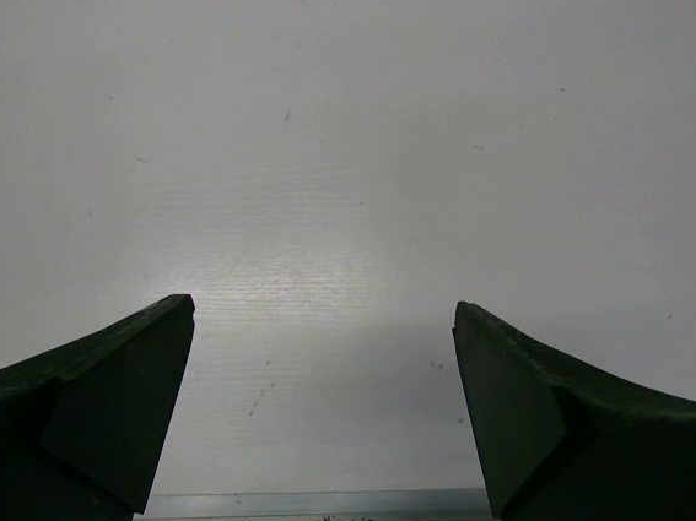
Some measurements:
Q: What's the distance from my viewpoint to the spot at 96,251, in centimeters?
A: 35.6 cm
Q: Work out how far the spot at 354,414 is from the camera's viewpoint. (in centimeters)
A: 33.6 cm
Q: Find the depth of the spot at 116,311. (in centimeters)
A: 35.0 cm
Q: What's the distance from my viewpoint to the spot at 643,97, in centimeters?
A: 35.4 cm
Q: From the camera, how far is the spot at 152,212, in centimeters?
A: 35.8 cm
